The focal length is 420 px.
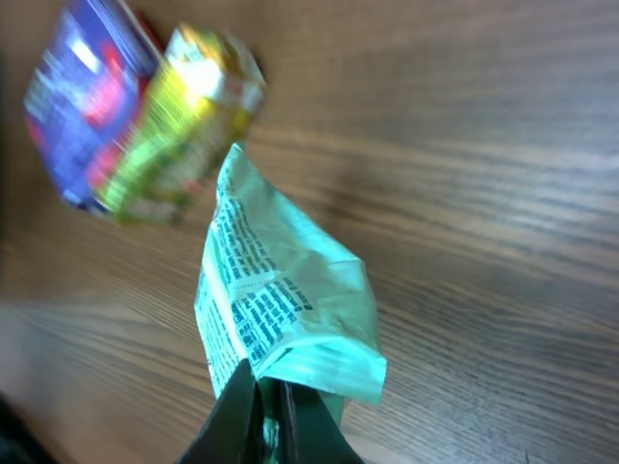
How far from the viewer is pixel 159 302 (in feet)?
1.084

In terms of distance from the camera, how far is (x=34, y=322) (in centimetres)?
45.1

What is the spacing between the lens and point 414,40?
0.221 metres

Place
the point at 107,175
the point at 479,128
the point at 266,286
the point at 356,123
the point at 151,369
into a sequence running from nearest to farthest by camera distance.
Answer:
1. the point at 266,286
2. the point at 479,128
3. the point at 356,123
4. the point at 107,175
5. the point at 151,369

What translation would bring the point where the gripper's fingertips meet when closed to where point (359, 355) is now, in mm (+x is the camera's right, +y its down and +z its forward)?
(19, -9, -8)

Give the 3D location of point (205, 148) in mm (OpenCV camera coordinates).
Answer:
(-68, -54, 266)

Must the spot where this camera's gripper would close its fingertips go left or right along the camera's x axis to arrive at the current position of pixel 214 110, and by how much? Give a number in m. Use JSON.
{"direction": "left", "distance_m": 0.047}

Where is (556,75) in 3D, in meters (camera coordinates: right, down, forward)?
(0.106, -0.068, 0.189)

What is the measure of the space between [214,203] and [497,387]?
8.02 inches

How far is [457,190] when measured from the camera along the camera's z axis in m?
0.211

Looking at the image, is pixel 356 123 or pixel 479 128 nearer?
pixel 479 128

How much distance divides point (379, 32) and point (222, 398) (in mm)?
216

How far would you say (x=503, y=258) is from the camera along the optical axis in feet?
0.659

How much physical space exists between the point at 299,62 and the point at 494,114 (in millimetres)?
118

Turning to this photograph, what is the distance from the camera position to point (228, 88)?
242mm

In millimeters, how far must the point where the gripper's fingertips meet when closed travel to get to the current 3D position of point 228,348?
12

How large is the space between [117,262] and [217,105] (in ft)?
0.640

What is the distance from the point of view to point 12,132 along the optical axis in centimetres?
47.5

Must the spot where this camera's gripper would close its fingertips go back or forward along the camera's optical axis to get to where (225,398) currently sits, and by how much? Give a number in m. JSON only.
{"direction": "back", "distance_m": 0.022}

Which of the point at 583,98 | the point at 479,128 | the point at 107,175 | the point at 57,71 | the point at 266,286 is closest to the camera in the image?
the point at 266,286

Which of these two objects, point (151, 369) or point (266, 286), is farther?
point (151, 369)

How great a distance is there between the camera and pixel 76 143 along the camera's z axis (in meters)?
0.285

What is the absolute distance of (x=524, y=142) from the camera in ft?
0.643

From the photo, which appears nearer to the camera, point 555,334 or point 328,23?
point 555,334

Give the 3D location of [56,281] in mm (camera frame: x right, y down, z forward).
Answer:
(-271, 53, 422)

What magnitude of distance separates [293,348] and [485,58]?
7.14 inches

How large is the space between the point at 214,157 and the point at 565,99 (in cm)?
19.8
